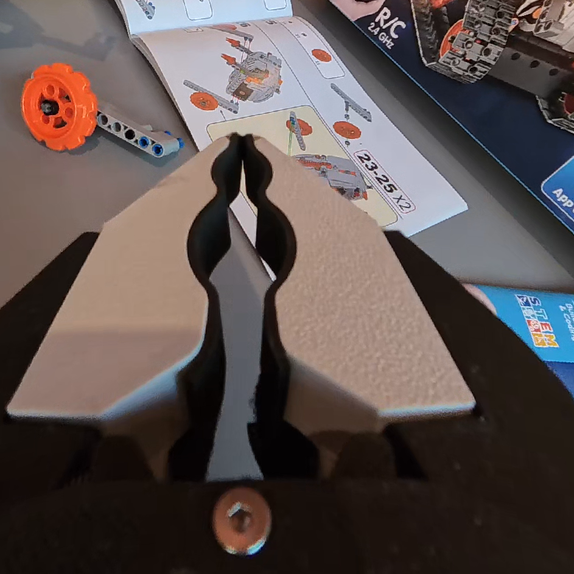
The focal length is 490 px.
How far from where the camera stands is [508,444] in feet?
0.225

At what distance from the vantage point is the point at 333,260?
91 millimetres

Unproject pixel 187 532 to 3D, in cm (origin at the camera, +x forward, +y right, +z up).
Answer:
(5.5, -1.0, -2.4)

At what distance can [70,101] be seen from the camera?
20.6cm

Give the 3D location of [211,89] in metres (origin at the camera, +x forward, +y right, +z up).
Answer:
(0.258, -0.043, 0.113)

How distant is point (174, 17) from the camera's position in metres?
0.280

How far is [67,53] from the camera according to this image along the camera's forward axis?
252 mm

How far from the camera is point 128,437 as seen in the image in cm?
6.6

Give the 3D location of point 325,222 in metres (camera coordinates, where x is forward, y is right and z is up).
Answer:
(0.098, 0.007, 0.014)

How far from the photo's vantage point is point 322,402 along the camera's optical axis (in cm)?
7.4

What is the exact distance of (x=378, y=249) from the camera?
0.093 m

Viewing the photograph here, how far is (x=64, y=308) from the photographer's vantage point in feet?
0.261
